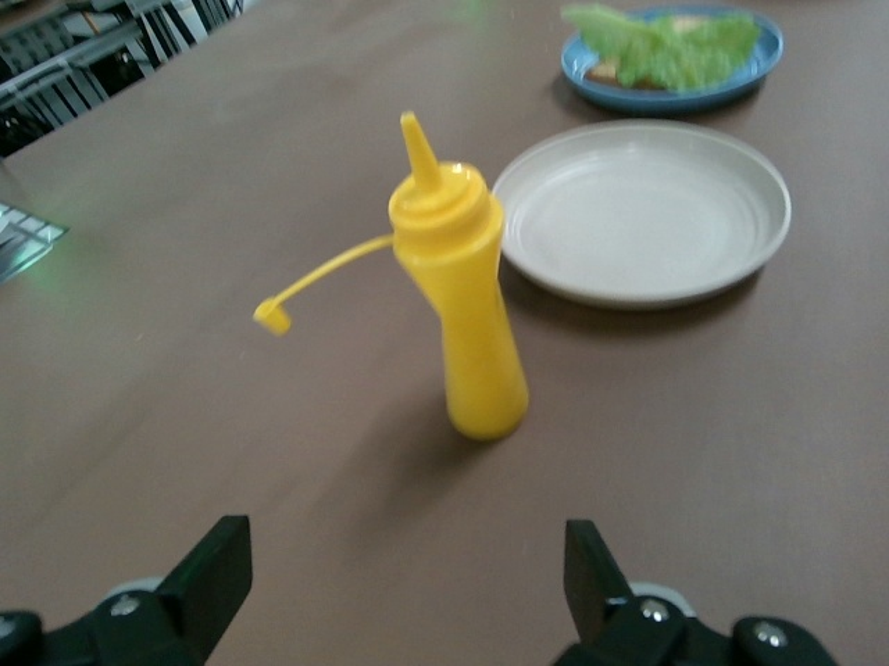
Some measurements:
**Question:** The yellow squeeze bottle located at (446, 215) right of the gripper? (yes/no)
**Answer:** Yes

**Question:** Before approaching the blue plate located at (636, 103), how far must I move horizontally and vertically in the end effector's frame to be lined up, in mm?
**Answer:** 179 millimeters to the right / 227 millimeters up

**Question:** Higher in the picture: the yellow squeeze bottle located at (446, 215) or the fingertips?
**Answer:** The yellow squeeze bottle located at (446, 215)

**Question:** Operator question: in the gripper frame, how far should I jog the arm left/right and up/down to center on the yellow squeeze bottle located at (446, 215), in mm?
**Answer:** 11 millimeters to the right / 98 millimeters up

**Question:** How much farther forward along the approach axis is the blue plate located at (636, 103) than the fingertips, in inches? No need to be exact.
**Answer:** Approximately 13 inches

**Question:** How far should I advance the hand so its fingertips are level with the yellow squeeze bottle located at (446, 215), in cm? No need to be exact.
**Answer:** Approximately 4 centimeters

